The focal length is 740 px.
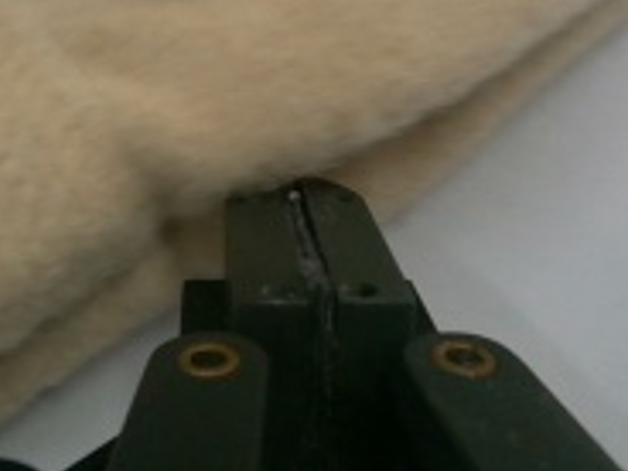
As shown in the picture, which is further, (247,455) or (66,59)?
(66,59)

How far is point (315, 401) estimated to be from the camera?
7.6 centimetres

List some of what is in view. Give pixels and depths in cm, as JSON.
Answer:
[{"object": "cream gloves", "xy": [66, 114], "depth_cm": 10.2}]

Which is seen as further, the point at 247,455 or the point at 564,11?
the point at 564,11

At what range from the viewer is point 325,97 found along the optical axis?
106 mm

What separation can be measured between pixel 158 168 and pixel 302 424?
0.04m

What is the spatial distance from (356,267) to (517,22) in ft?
0.19

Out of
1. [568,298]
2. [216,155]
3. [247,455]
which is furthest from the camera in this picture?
[568,298]

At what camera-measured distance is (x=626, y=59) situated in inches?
5.73

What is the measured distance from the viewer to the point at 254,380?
6.5cm

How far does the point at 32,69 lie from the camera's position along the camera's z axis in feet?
0.35

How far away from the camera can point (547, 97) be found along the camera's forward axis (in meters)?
0.14

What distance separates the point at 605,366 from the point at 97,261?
0.08 metres

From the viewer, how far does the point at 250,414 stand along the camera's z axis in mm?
61

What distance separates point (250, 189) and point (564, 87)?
75mm

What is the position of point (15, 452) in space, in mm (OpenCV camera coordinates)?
(-47, 34, 112)

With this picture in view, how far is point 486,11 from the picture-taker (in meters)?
0.11

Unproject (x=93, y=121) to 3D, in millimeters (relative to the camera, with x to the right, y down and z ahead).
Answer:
(-31, -16, 102)
